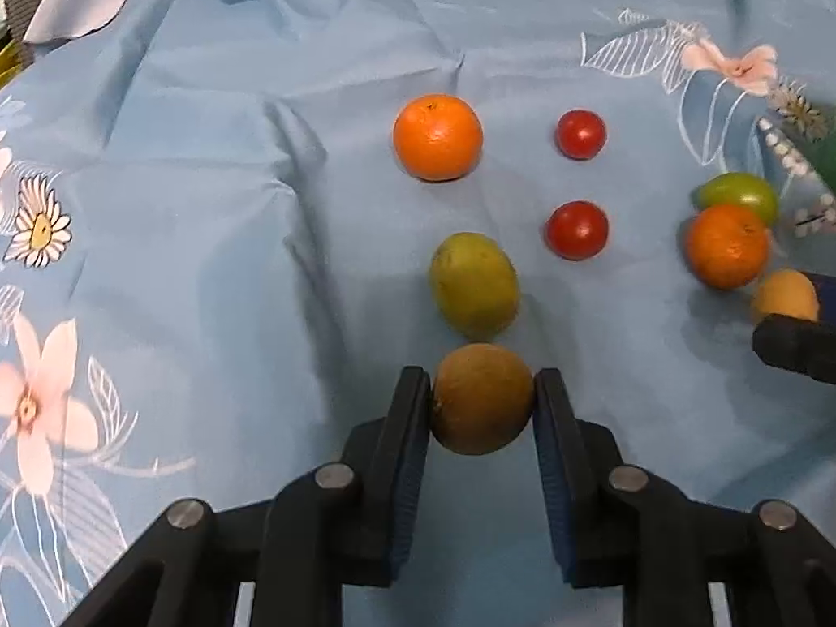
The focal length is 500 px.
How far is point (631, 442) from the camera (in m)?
0.185
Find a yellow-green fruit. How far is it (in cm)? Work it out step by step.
Position in the image: (474, 297)
Edge pixels: (439, 245), (509, 326)
Span in pixels = sqrt((509 - 439)**2 + (326 - 245)**2) = 107 px
Actual span ~ 4.3 cm
Distance from the camera = focal length * actual span / span in pixels = 500 * 4.3 / 107 = 20.1 cm
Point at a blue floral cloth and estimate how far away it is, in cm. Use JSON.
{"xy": [226, 233], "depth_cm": 20.0}
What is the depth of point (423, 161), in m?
0.238
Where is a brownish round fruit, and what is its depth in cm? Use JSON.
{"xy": [482, 418], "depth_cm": 11.0}
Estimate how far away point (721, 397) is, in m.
0.197
